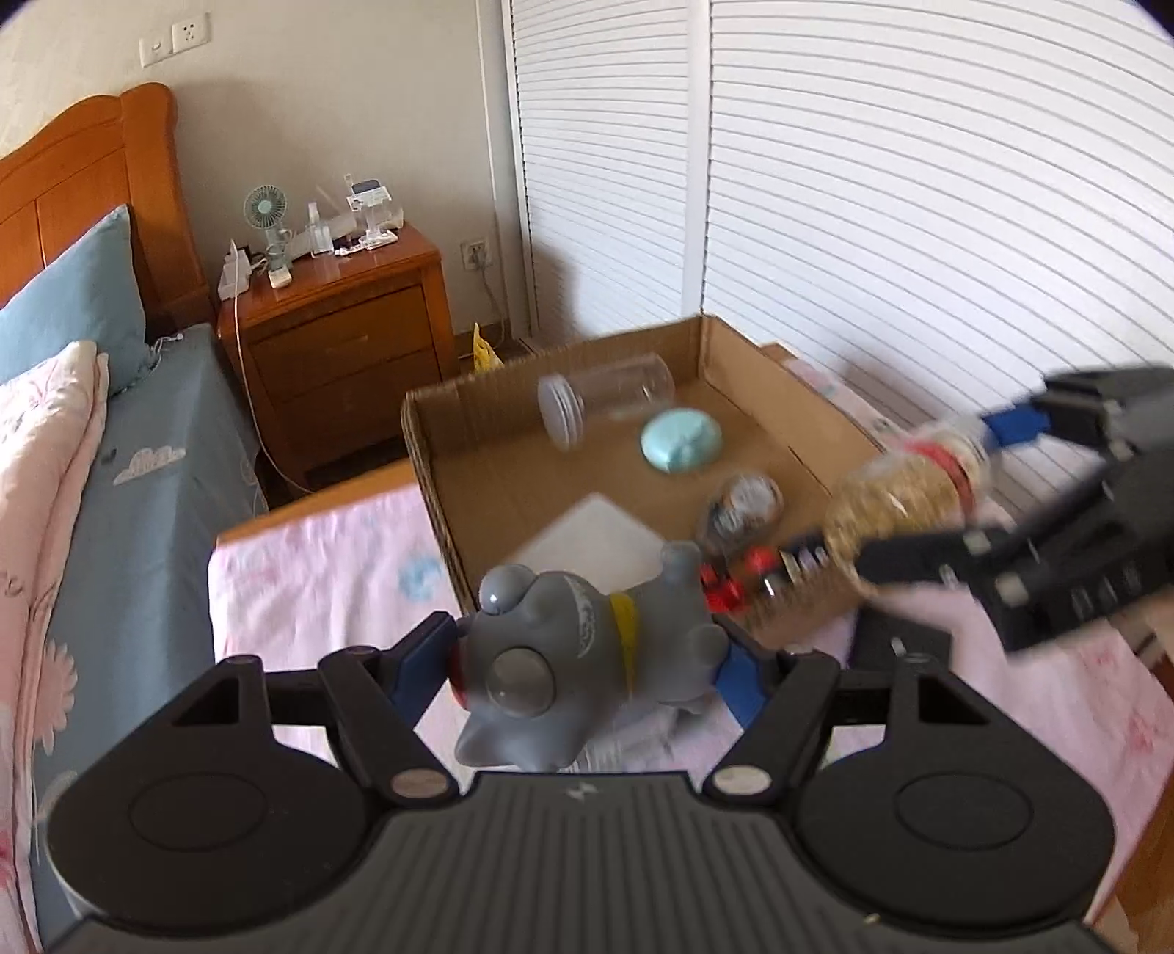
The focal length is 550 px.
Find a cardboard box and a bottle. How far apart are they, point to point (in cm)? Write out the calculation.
Cardboard box: pixel (491, 475), depth ≈ 37.6 cm
Bottle: pixel (629, 389), depth ≈ 38.1 cm
Offset across the image ≈ 11.4 cm
Depth offset = 38.1 - 37.6 = 0.5 cm
Straight-line distance = sqrt(offset across the image^2 + depth offset^2) = sqrt(11.4^2 + 0.5^2) = 11.4 cm
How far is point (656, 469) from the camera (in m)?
0.371
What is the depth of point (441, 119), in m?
1.110
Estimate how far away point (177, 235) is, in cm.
80.8
